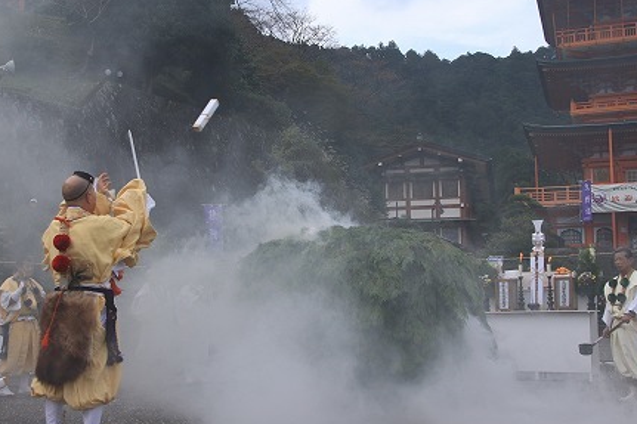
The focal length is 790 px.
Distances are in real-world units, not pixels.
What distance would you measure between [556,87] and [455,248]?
2803cm

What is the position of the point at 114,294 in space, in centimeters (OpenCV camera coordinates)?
(-128, 52, 488)

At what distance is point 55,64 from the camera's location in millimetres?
18365

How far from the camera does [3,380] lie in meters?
4.84

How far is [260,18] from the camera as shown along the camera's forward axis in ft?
83.3

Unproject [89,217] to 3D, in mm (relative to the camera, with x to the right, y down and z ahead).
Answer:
(-1397, 35, 4755)

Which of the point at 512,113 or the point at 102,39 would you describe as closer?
the point at 102,39

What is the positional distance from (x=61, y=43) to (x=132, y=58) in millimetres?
1745

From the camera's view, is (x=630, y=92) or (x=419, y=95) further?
(x=419, y=95)

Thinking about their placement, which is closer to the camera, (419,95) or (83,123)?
(83,123)

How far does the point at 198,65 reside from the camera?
2020 centimetres

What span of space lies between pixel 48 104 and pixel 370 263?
37.1 ft

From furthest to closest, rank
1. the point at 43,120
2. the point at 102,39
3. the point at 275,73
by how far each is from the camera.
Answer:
the point at 275,73, the point at 102,39, the point at 43,120

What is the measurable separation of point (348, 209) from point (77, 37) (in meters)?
8.20

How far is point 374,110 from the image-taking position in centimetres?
3652

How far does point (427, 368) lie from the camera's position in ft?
20.6

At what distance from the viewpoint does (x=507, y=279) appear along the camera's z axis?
11647mm

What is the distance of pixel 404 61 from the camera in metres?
48.8

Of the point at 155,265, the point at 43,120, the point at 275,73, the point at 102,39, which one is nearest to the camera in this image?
the point at 155,265

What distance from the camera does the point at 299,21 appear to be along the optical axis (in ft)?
92.6

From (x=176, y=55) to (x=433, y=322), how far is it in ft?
49.2

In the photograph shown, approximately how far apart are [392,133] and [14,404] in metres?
27.6

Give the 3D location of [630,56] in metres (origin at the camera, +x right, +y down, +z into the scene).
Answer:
(11.79, -5.87, 30.84)
